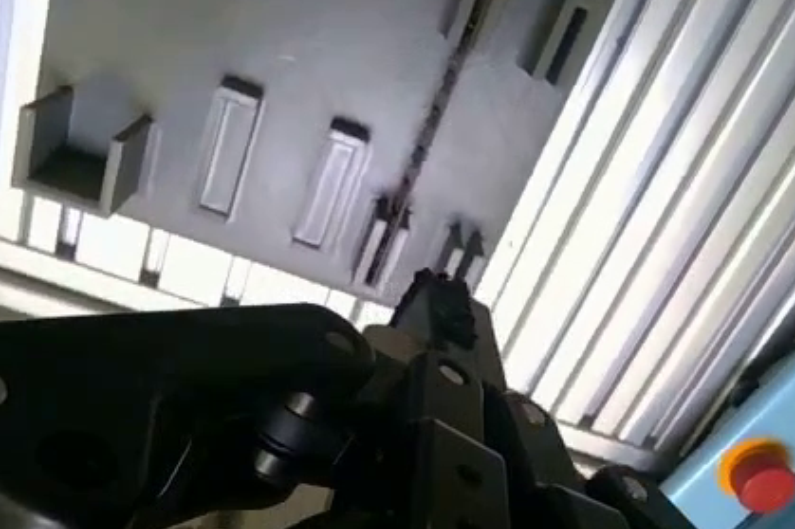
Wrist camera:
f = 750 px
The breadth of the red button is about 2.7 centimetres.
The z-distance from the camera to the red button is 35.8 centimetres.
